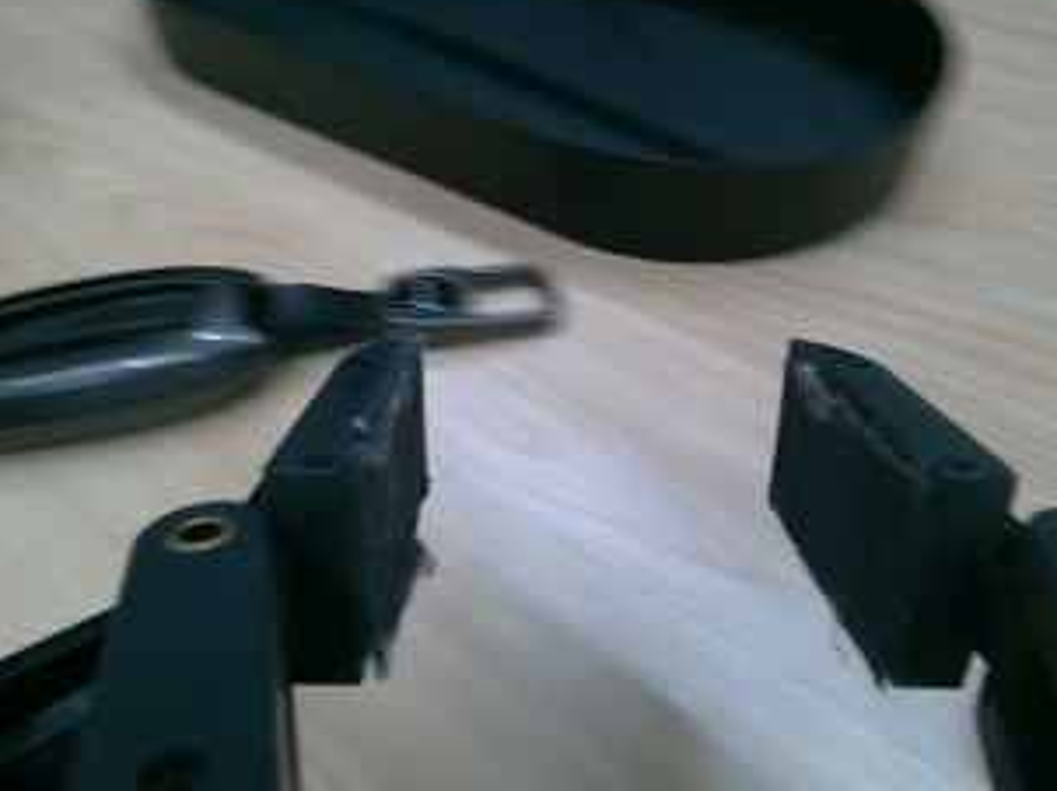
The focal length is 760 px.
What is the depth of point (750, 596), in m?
0.140
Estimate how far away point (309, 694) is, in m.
0.128
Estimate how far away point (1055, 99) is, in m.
0.258
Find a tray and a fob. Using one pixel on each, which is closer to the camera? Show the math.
Tray: at (712, 197), depth ≈ 18.5 cm
Fob: at (64, 362), depth ≈ 15.8 cm
Depths: 15.8 < 18.5
Answer: fob
